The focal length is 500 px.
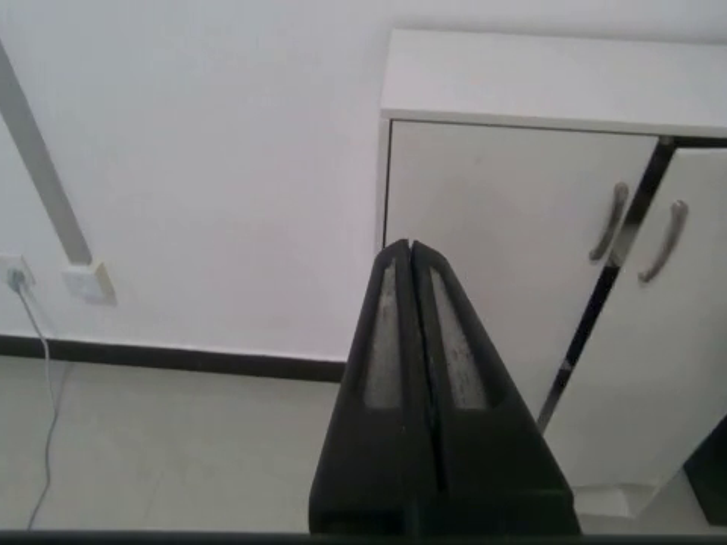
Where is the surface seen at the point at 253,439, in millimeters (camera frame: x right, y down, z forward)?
(-219, 335, 993)

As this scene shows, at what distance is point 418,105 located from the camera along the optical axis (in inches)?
16.60

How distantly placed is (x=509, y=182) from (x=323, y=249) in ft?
1.512

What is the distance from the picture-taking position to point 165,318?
39.97 inches

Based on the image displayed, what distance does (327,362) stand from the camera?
105.3 centimetres

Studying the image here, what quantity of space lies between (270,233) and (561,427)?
55.1cm

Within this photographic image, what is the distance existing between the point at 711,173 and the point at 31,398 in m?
1.239

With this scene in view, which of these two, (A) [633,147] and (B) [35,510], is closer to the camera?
(A) [633,147]

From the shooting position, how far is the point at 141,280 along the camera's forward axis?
950 mm

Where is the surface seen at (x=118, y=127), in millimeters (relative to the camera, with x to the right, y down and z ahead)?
(-367, -217, 751)

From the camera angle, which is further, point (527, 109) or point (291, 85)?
point (291, 85)

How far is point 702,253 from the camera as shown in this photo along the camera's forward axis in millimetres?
495

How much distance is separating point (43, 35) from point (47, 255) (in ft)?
1.353

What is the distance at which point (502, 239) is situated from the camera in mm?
501

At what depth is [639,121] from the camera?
16.43 inches

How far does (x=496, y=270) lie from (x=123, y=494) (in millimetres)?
818

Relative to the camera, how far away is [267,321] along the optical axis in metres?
1.000

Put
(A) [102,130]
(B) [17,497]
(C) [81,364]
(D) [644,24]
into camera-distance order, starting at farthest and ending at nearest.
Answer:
(C) [81,364]
(B) [17,497]
(A) [102,130]
(D) [644,24]

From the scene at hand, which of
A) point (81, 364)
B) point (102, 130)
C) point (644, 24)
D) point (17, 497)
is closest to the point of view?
point (644, 24)

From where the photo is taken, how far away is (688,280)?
1.697ft

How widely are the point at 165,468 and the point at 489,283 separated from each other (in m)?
0.755

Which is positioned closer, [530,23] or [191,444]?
[530,23]

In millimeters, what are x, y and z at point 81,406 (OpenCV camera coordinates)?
(-592, 281, 1042)
